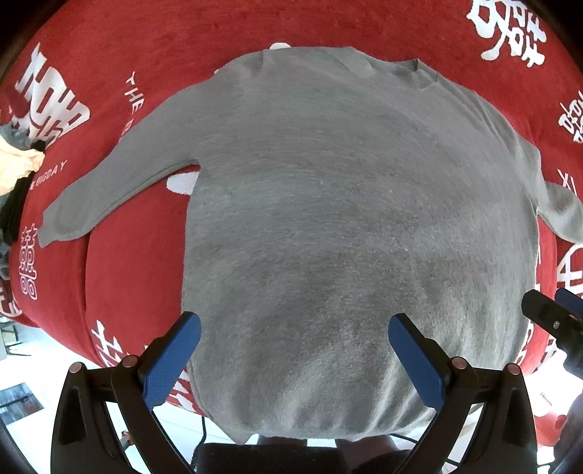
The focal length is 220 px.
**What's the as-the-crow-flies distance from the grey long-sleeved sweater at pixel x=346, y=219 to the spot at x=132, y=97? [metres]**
approx 0.411 m

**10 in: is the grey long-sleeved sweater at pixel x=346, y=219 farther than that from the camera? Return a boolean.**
False

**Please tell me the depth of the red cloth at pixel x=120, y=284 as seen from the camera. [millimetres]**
206 mm, roughly.

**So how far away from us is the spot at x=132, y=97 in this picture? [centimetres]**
It's 24.9 cm away.

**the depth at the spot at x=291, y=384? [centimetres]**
Estimated at 16.3 cm.

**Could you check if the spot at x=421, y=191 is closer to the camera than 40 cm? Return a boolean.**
True

